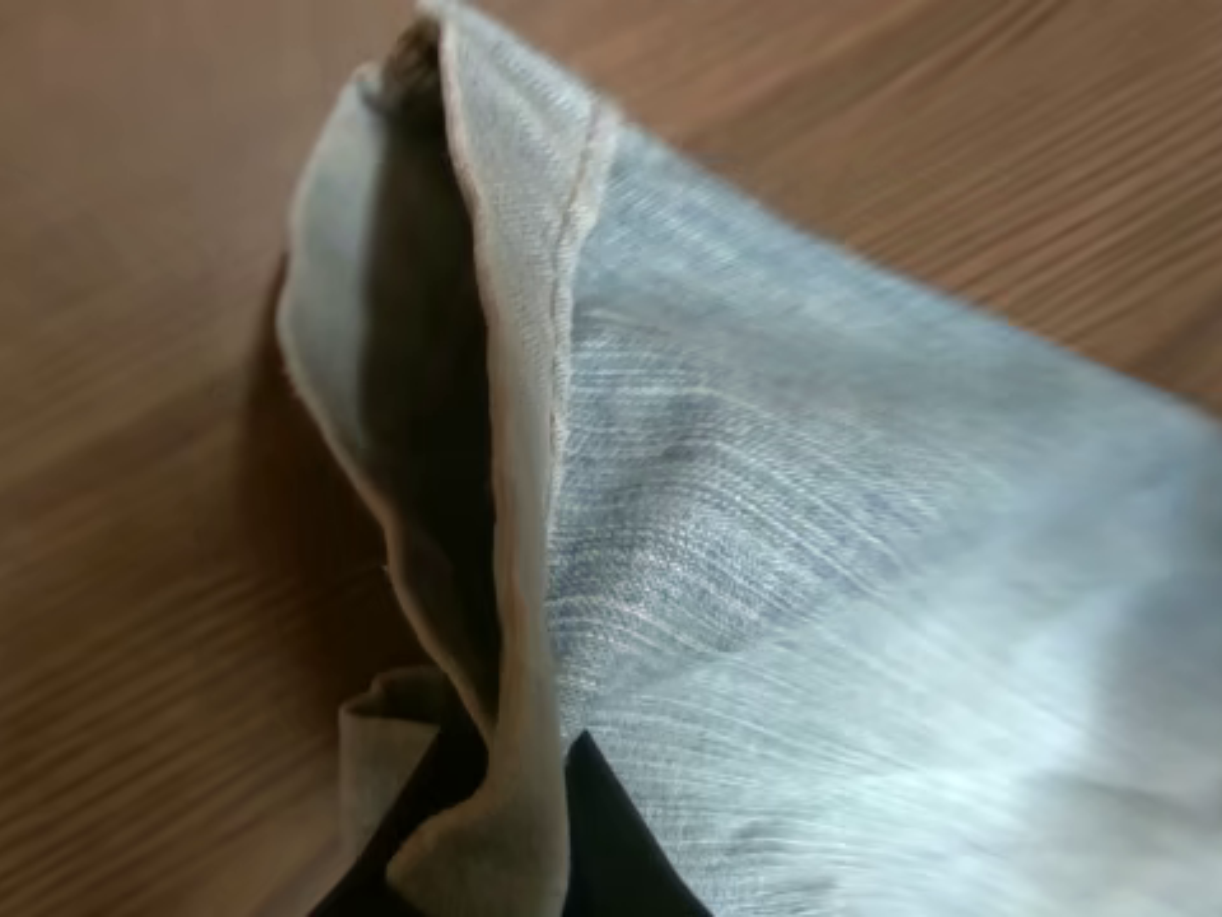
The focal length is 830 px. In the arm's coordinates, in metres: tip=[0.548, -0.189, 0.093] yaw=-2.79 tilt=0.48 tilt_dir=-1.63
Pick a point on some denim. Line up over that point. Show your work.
Denim: at (815, 543)
Going straight down, the gripper lands at: (434, 603)
Gap right in the picture ≈ 0.091 m
Gap up in the picture ≈ 0.012 m
Picture right, in the arm's axes = (cos(yaw), sin(yaw)) = (cos(-2.79), sin(-2.79)) = (-0.939, -0.344)
Picture up, in the arm's axes = (-sin(yaw), cos(yaw)) = (0.344, -0.939)
Move = gap right × picture right + gap up × picture up = 0.091 × (-0.939, -0.344) + 0.012 × (0.344, -0.939) = (-0.081, -0.043) m
Target = tip + move = (0.548, -0.189) + (-0.081, -0.043) = (0.467, -0.232) m
Distance to move = √((-0.081)² + (-0.043)²) = 0.092 m
Lined up before the move (within 0.02 m)? 0.092 ≥ 0.02, so no
